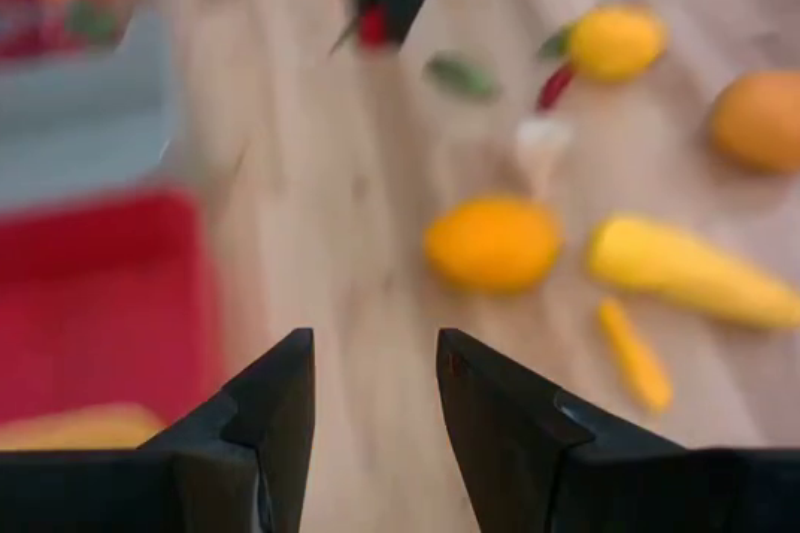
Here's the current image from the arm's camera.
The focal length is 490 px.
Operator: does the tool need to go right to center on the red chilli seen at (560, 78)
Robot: yep
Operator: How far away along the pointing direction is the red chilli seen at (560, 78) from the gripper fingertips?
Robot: I'd say 11.9 inches.
